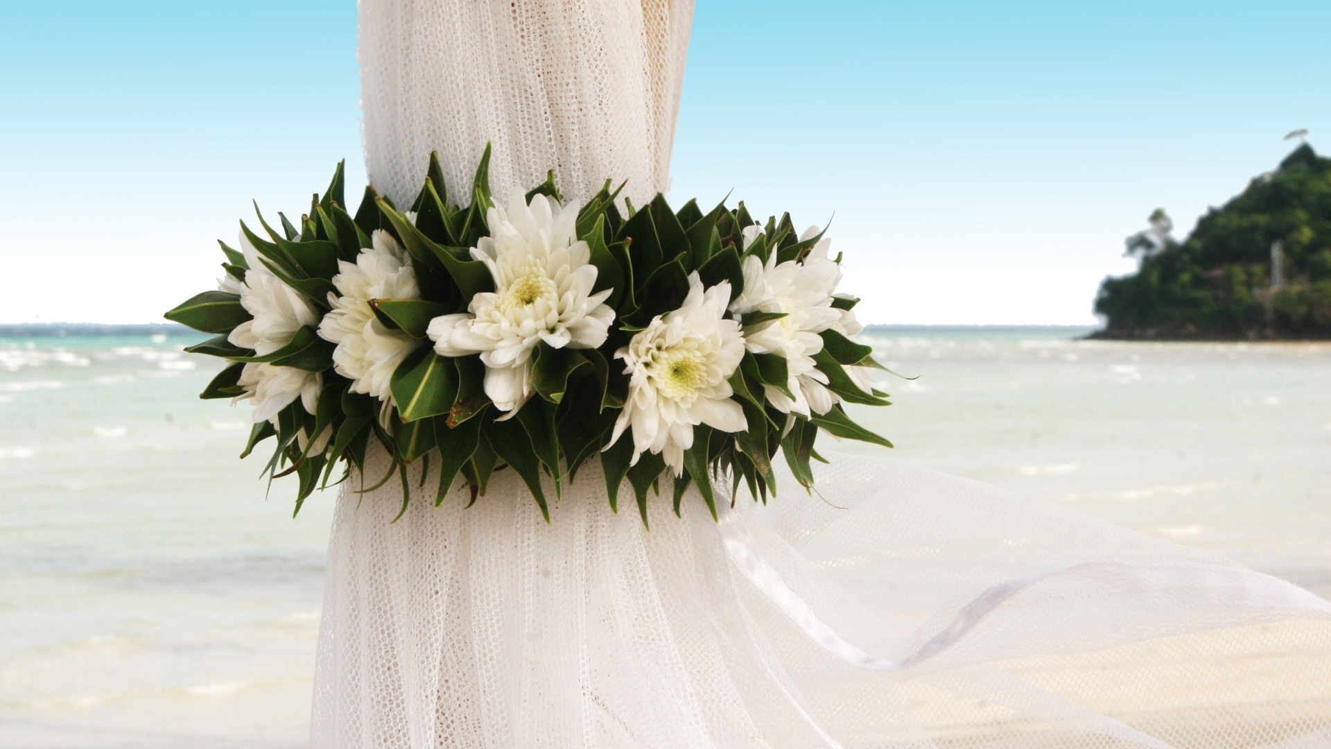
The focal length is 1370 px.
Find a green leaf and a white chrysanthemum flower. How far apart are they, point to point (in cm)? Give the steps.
Green leaf: at (542, 436), depth ≈ 69.5 cm
White chrysanthemum flower: at (527, 299), depth ≈ 69.0 cm
Difference in the image plane ≈ 7.0 cm
Depth difference = 69.5 - 69.0 = 0.5 cm
Distance = sqrt(difference in the image plane^2 + depth difference^2) = sqrt(7.0^2 + 0.5^2) = 7.0 cm
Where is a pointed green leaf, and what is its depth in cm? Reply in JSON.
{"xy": [519, 458], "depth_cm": 69.9}
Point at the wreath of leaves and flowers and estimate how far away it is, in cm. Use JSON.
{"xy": [534, 340], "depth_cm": 67.6}
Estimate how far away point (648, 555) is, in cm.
79.3
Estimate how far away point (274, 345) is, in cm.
71.0
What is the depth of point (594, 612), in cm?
75.7
